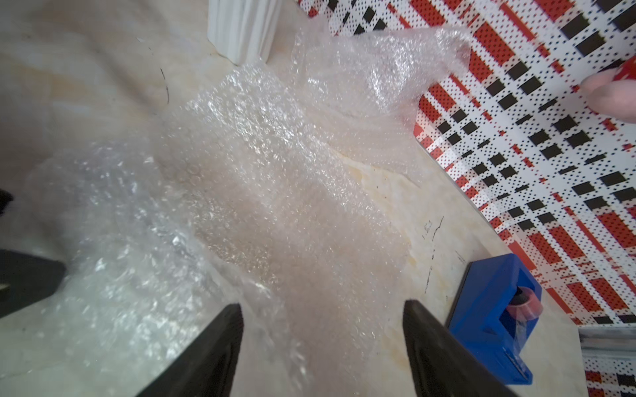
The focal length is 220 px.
In this photo, the way the tall white ribbed vase at column 244, row 27 must go, left or right, to reach the blue tape dispenser at column 492, row 309 is right.
Vertical direction in the photo, the blue tape dispenser at column 492, row 309 to the tall white ribbed vase at column 244, row 27: up.
